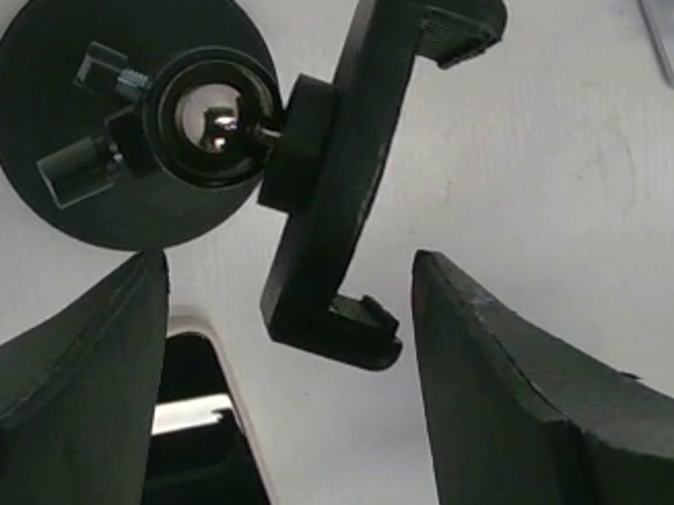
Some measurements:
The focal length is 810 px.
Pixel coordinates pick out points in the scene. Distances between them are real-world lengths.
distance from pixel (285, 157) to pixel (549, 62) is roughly 25 centimetres
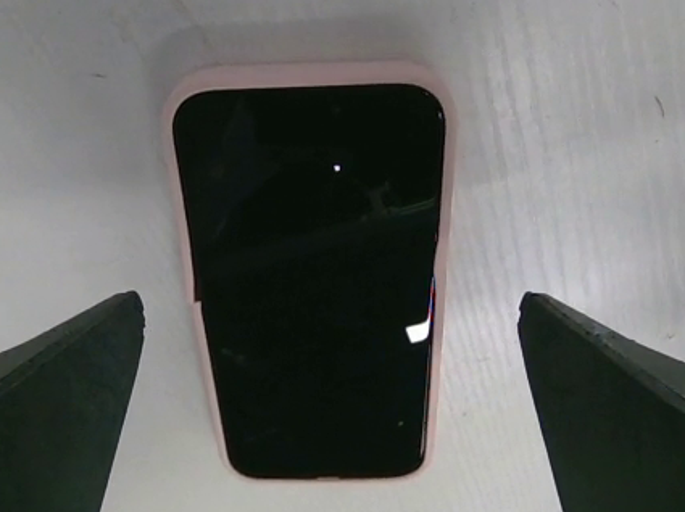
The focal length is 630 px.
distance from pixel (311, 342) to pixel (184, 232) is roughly 5 centimetres
